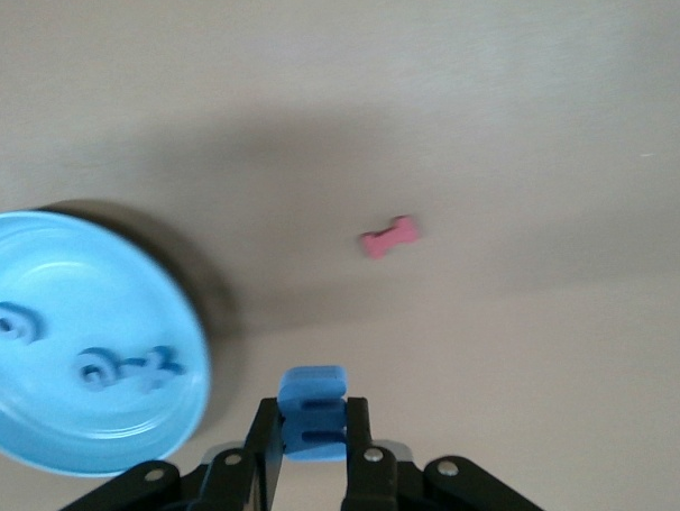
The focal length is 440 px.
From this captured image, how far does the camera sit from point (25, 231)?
0.278 m

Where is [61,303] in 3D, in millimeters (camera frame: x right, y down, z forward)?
(-192, 33, 297)

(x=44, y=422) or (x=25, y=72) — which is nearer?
(x=25, y=72)

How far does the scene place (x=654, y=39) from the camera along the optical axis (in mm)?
233

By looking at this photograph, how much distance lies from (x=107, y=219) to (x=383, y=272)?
0.183 meters

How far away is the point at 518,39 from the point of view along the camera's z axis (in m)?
0.237

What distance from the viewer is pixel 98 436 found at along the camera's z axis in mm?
322

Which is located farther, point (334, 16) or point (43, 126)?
point (43, 126)

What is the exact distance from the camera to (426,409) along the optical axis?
0.311 m

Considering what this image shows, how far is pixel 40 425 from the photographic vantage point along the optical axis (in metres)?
0.322

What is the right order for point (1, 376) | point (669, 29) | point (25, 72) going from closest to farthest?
1. point (669, 29)
2. point (25, 72)
3. point (1, 376)

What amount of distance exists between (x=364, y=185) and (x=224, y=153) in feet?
0.285

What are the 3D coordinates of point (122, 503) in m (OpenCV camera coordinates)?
(-0.049, 0.056, 0.097)

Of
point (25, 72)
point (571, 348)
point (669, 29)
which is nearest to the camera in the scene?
point (669, 29)

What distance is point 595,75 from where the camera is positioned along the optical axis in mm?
240

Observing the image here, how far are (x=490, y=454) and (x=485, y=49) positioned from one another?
276mm

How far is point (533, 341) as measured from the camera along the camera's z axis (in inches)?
11.45

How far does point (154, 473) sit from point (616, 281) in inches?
11.11

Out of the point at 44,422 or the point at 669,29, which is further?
the point at 44,422

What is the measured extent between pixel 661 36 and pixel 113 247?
1.119ft

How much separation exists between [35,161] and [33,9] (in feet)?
0.281

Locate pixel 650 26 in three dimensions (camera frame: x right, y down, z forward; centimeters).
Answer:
(16.6, -12.3, 23.1)

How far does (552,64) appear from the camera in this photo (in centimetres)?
23.9
